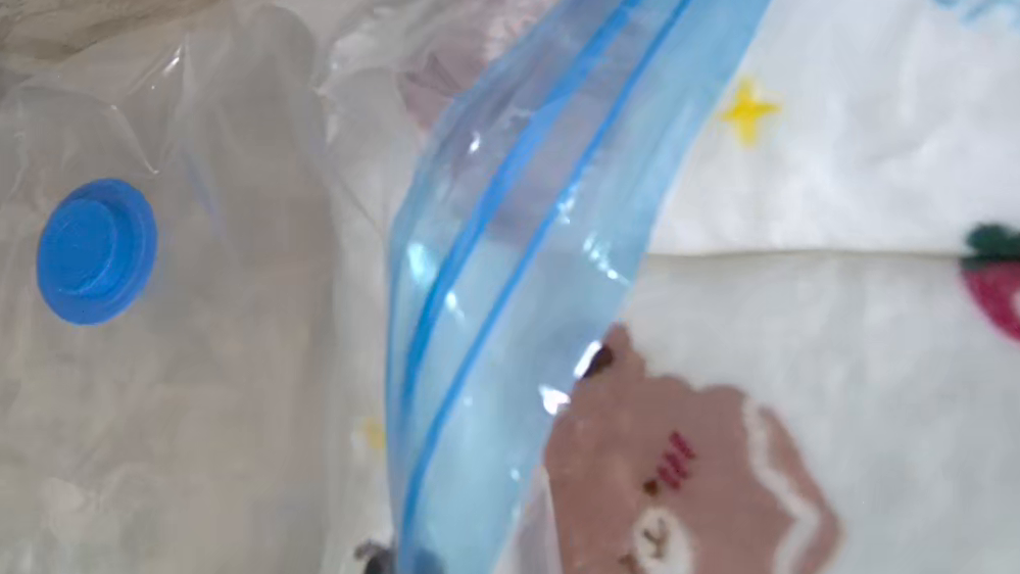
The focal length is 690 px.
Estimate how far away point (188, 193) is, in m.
0.325
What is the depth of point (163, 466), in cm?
29.3
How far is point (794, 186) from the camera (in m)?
0.157
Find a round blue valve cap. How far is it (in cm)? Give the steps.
Position in the image: (102, 239)
Edges: (39, 244), (154, 260)
Size in the image = sqrt((154 - 39)**2 + (260 - 244)**2) = 116 px
True size ~ 4.9 cm
Depth = focal length * true size / size in the image = 690 * 4.9 / 116 = 29.1 cm
